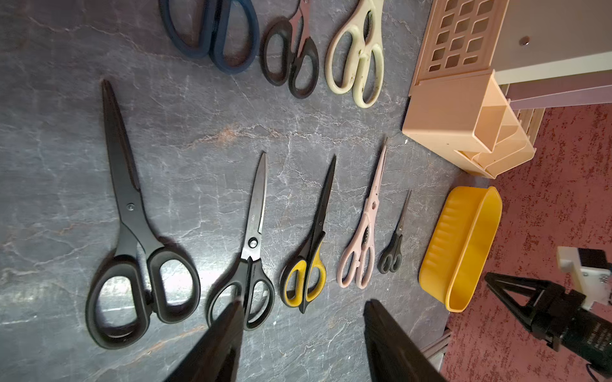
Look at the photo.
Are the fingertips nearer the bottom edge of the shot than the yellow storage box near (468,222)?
Yes

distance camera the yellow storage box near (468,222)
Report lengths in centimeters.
40.0 cm

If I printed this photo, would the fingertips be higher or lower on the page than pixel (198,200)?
Lower

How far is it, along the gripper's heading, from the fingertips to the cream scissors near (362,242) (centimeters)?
18.9 cm

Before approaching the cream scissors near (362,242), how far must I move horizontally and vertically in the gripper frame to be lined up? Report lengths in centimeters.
Right by 8.7 cm and down by 12.1 cm

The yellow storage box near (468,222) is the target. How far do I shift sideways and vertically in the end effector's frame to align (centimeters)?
Right by 30.8 cm and down by 14.3 cm

